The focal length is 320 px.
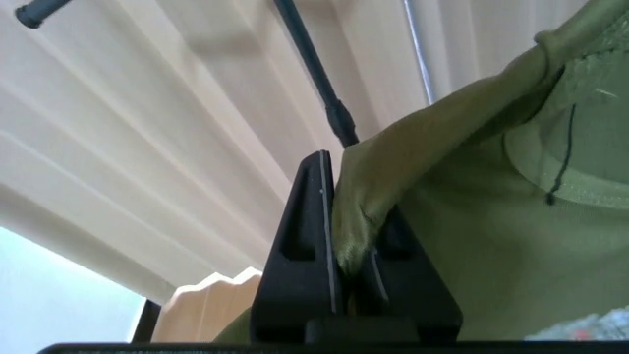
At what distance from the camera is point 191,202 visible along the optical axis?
95.6 centimetres

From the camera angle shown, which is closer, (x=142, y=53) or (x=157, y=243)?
(x=142, y=53)

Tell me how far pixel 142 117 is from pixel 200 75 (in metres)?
0.193

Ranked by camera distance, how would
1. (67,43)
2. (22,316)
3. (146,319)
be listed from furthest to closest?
(146,319) → (22,316) → (67,43)

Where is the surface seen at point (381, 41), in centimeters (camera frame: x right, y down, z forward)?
(13.3, -25.2, 60.2)

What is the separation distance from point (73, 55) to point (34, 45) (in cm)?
6.3

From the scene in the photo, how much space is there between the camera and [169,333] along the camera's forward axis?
1.382 meters

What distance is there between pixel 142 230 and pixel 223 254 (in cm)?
29.4

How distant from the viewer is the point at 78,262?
1.089 metres

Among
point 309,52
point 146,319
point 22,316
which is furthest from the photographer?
point 146,319

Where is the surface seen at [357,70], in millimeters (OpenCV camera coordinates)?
(97, -222, 674)

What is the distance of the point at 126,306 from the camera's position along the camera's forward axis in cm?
136.4

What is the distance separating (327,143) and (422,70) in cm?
27.6

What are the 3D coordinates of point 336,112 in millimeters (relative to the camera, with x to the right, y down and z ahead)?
(35, -87, 441)

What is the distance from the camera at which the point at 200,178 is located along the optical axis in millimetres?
878

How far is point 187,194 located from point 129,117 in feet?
0.928

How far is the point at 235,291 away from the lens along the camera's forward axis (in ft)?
4.467

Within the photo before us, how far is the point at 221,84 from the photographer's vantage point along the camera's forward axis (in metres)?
0.632

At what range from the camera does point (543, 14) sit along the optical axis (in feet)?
1.857

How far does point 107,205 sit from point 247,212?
414 millimetres

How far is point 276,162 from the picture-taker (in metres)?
0.812

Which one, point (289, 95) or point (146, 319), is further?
point (146, 319)

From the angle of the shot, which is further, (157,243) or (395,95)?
(157,243)
